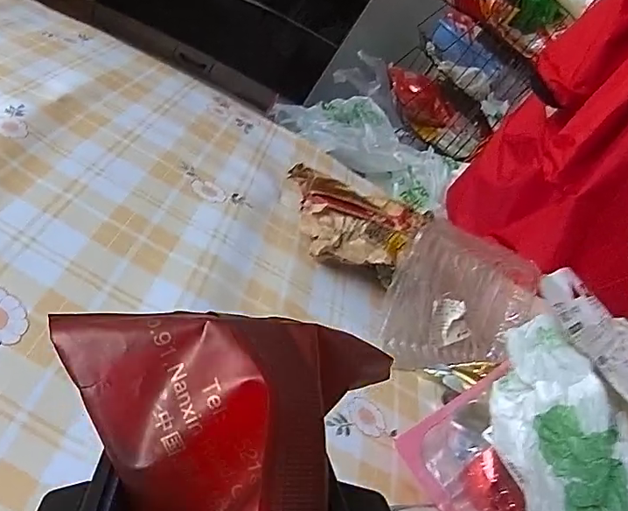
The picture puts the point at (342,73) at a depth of 1.497m.
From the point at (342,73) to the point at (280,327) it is 1.493m.
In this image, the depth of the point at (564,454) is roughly 0.219m.
